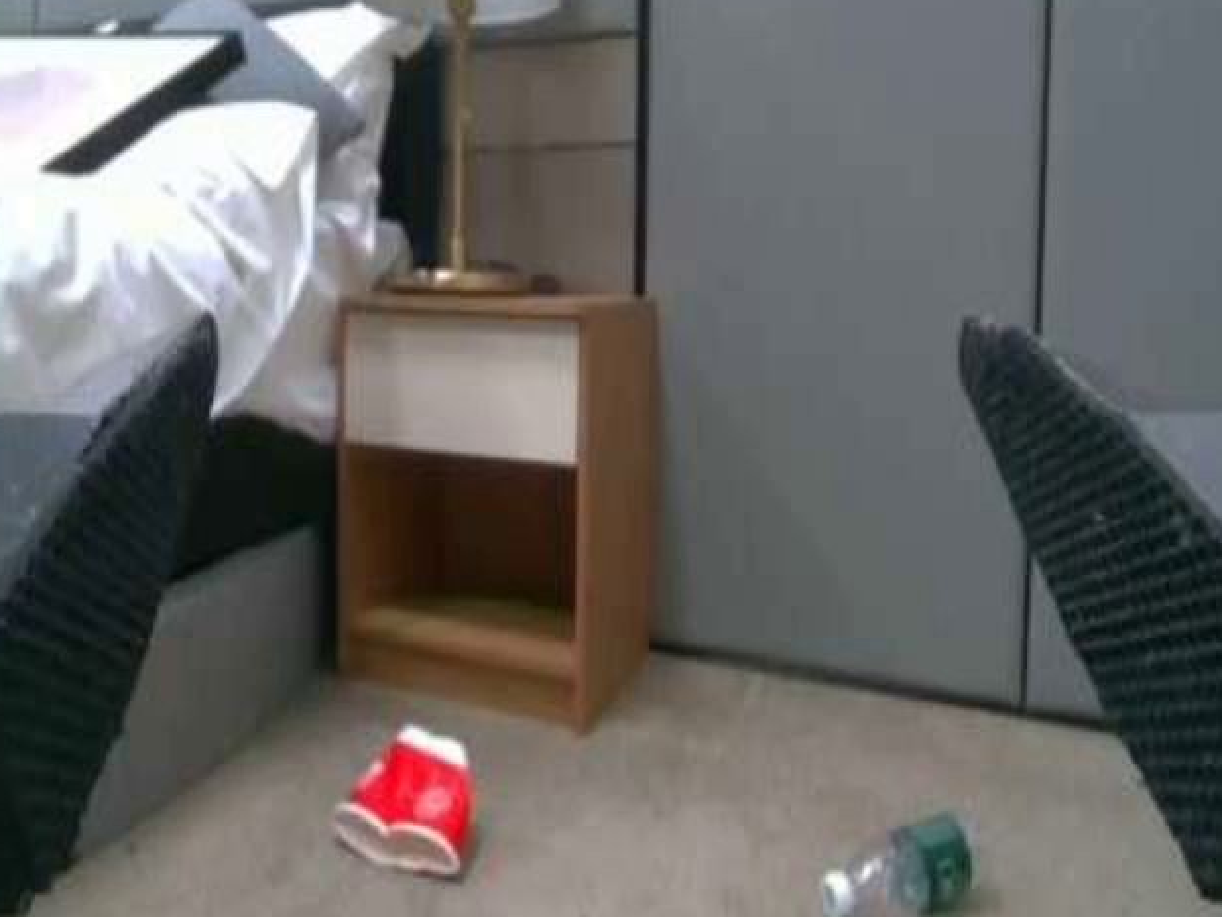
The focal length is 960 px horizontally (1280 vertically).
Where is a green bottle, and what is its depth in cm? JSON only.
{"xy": [902, 870], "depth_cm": 85.1}
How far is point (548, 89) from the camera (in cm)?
146.0
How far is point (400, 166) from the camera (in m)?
1.528
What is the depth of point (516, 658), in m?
1.224
